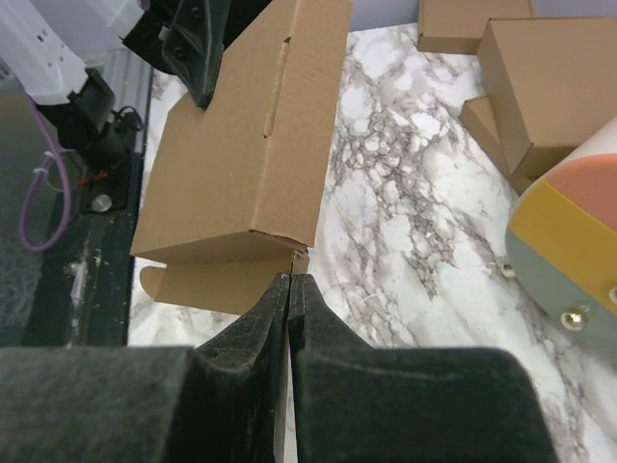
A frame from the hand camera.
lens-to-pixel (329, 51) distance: 17.7 cm
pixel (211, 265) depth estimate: 23.2 cm
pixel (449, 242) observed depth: 49.9 cm
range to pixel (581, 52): 52.7 cm
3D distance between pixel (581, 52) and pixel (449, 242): 33.3 cm
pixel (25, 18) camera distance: 40.4 cm
